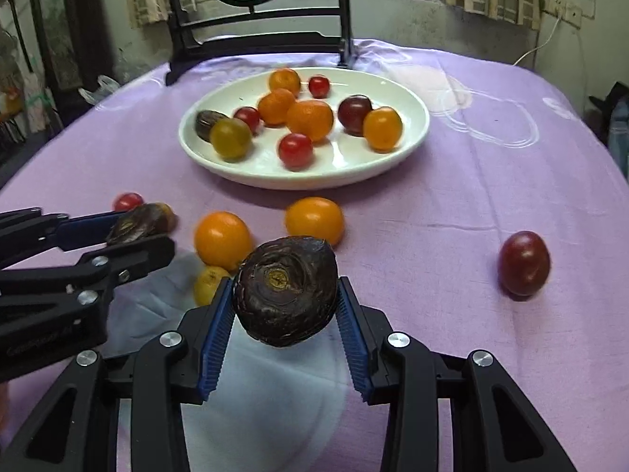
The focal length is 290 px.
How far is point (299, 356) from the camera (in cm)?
14.6
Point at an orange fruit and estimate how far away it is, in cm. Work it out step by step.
Position in the image: (314, 216)
Opposite edges: (286, 211), (344, 227)
Span in pixels = sqrt((344 - 286)^2 + (227 - 211)^2) = 60 px
True span ≈ 3.9 cm
Depth = focal length * true span / span in pixels = 290 * 3.9 / 60 = 18.9 cm
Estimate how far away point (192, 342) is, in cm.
7.8
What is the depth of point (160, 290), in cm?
18.5
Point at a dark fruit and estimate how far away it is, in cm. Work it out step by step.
Position in the image: (285, 291)
Opposite edges: (234, 291), (336, 291)
Span in pixels = 336 - 234 = 102 px
True span ≈ 4.0 cm
Depth = focal length * true span / span in pixels = 290 * 4.0 / 102 = 11.4 cm
